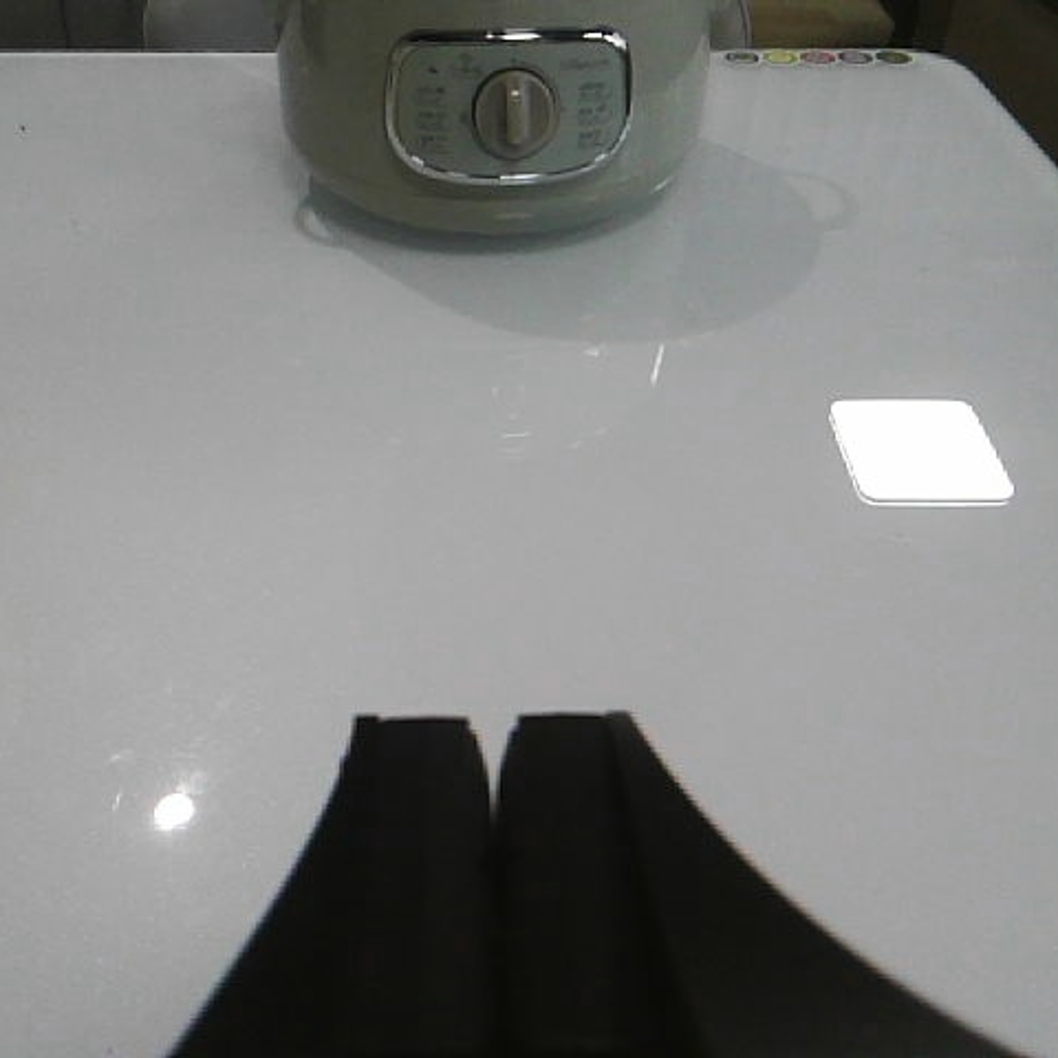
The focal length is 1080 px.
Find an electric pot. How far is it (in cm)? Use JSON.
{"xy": [472, 115], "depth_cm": 52.8}
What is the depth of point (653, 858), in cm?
9.1
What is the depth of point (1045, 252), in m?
0.608
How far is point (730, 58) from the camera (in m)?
0.814
